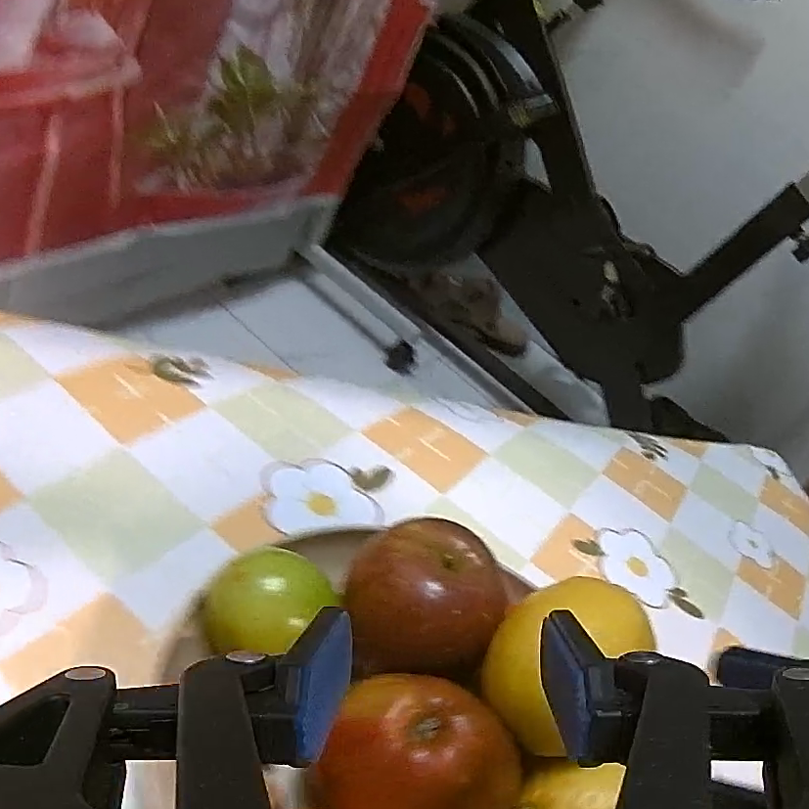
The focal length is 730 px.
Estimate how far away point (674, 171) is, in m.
1.265
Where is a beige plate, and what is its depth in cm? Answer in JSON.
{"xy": [144, 795], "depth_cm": 19.6}
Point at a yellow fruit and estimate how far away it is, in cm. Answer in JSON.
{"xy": [611, 614], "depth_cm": 22.5}
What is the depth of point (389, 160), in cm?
124.2
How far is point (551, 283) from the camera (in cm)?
121.8
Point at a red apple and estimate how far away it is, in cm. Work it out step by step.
Pixel: (426, 588)
Endpoints: (343, 595), (506, 595)
Size in pixels = 506 - 343 = 163 px
Physical size: about 5.7 cm
Distance = focal length * physical size / size in pixels = 730 * 5.7 / 163 = 25.5 cm
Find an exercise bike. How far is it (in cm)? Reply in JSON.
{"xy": [443, 186], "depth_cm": 122.0}
